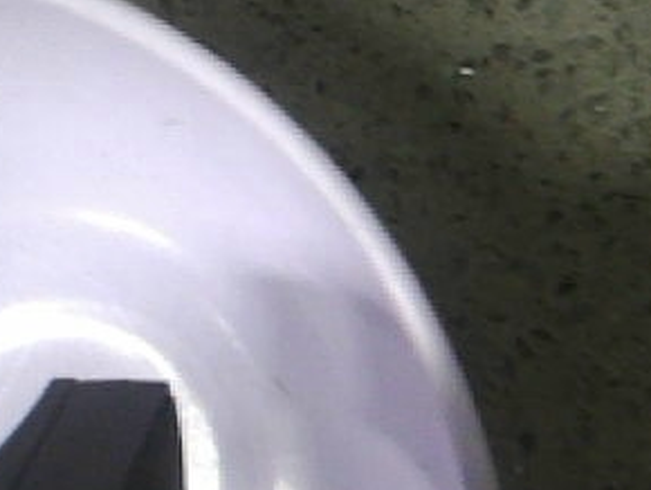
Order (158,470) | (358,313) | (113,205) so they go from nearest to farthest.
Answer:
(158,470)
(358,313)
(113,205)

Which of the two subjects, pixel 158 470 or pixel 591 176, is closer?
pixel 158 470

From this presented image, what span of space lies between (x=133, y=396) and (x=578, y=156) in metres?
0.080

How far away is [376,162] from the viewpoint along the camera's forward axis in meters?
0.167

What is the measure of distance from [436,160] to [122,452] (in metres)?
0.079

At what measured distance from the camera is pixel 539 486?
0.162 metres

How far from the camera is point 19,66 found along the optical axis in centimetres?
13.5

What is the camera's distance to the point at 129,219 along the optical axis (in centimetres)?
15.5

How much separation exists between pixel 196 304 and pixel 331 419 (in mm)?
25

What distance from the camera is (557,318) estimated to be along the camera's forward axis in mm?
161

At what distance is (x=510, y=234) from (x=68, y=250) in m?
0.062

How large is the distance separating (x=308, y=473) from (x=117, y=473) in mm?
57

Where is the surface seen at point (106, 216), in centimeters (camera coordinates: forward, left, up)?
(15.6, 2.9, 0.4)

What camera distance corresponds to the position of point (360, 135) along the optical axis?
0.549 ft

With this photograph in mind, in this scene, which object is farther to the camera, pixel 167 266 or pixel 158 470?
pixel 167 266

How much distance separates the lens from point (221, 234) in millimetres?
147

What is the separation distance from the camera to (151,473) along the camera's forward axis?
0.340 ft

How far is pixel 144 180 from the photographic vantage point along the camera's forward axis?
0.149m

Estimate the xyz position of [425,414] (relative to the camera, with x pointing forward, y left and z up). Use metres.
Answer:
(0.124, -0.011, -0.019)

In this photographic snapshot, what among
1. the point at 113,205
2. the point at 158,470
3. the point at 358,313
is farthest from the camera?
the point at 113,205

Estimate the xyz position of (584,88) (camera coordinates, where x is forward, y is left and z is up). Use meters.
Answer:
(0.160, -0.038, 0.023)
